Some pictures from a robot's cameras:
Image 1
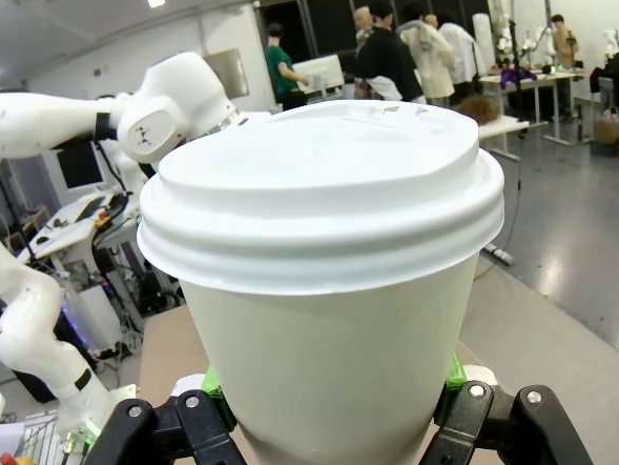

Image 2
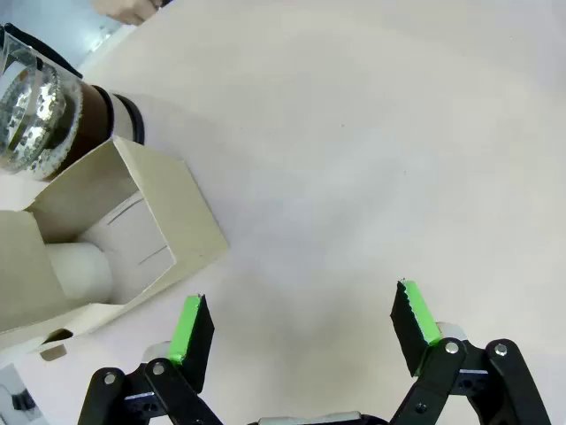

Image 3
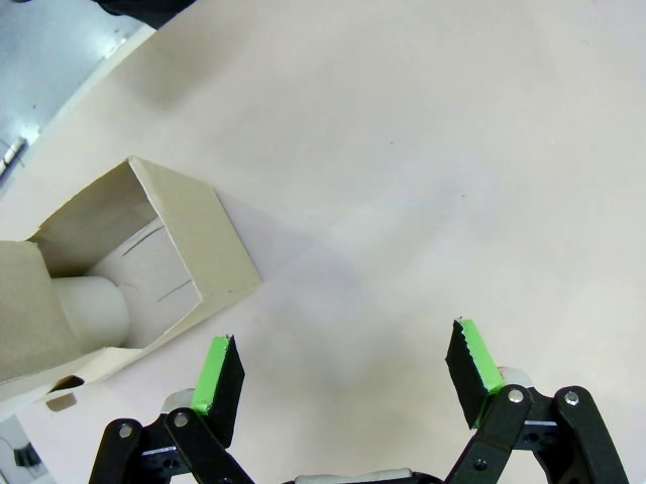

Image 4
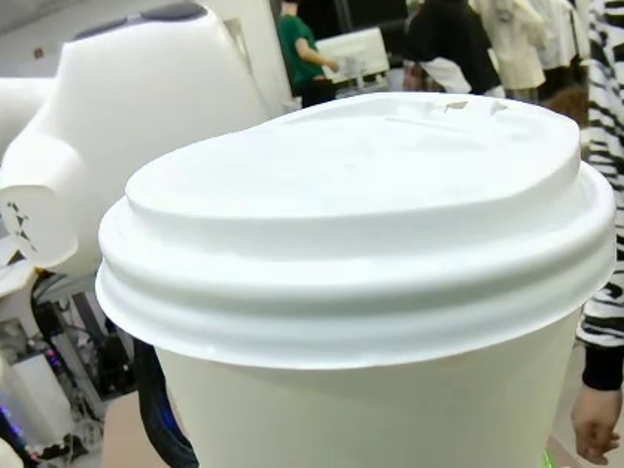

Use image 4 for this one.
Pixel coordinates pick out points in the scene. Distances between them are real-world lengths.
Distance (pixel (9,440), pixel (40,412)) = 0.9 ft
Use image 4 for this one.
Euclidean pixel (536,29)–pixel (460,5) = 1.9 ft
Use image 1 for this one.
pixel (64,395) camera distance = 2.1 ft
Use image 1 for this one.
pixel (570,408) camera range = 3.9 ft
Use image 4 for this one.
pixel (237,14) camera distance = 20.3 ft
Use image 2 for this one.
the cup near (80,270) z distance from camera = 0.7 ft
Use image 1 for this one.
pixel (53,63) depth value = 15.6 ft
